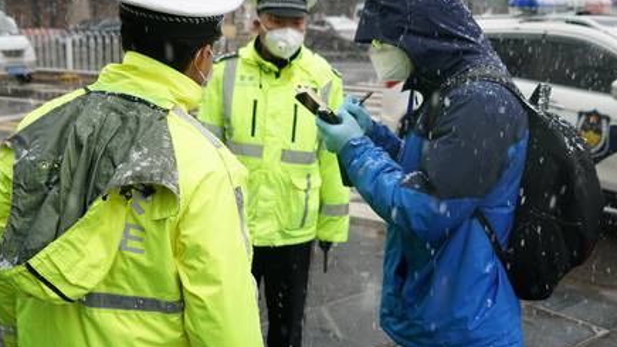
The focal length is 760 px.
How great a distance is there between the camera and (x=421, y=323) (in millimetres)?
2406

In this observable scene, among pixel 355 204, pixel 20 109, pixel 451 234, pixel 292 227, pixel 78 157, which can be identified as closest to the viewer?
pixel 78 157

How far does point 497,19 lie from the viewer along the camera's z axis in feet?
27.3

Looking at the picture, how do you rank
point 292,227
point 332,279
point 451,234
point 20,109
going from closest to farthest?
point 451,234 → point 292,227 → point 332,279 → point 20,109

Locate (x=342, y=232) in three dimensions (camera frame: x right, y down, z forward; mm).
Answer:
(172, 300, 3832)

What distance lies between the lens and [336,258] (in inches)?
244

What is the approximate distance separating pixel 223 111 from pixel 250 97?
0.49 ft

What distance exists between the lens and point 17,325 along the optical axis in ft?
6.64

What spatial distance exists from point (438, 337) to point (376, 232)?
4.68 meters

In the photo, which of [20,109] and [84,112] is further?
[20,109]

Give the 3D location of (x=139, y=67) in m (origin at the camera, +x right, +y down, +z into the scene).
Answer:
(-0.41, -0.26, 1.84)

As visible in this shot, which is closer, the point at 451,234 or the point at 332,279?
the point at 451,234

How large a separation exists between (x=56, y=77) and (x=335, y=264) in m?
17.4

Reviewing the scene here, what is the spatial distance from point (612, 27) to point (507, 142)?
560 centimetres

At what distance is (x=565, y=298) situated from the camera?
5.43 m

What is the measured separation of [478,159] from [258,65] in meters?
1.63

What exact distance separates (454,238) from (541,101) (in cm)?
65

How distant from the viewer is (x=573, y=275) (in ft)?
19.5

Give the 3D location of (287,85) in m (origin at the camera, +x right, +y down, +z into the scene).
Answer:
(-0.10, -0.41, 3.58)

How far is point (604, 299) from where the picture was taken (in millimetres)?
5428

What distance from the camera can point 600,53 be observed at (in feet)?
23.0

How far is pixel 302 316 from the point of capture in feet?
12.0

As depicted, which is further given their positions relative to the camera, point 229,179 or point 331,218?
point 331,218
